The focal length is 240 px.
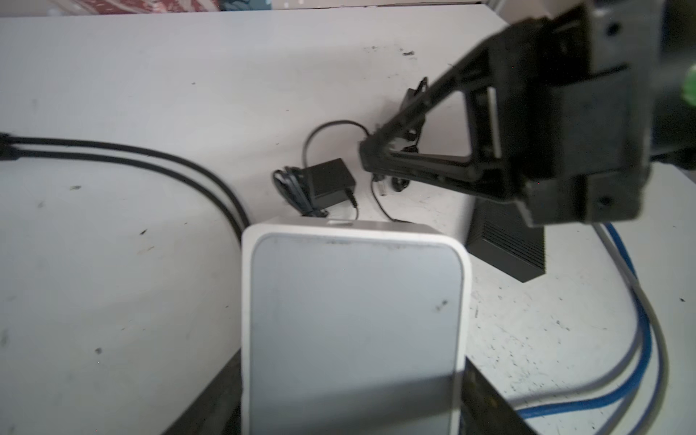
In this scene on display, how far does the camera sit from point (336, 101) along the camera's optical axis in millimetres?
326

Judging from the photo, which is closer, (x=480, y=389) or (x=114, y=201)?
(x=480, y=389)

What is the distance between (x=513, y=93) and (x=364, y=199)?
17.6cm

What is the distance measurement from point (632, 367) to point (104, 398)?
429mm

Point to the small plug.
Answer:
(381, 187)

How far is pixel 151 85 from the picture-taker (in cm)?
27.8

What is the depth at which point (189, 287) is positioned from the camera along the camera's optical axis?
190mm

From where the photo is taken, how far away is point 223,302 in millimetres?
190

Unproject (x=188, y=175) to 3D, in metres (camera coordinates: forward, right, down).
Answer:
(0.234, -0.151, -0.032)

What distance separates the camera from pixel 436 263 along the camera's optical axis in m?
0.07

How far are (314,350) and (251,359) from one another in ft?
0.07

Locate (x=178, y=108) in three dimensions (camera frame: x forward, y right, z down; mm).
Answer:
(270, -185, -107)

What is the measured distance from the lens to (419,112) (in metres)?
0.12

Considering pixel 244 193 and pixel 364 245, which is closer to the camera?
pixel 364 245

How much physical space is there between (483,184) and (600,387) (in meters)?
0.24

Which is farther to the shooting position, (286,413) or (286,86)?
(286,86)

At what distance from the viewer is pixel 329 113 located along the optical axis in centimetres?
31.2

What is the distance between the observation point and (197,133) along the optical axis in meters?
0.26

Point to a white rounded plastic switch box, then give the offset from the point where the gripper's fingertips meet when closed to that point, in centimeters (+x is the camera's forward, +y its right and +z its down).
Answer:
(354, 301), offset (-2.1, 0.3, -2.6)
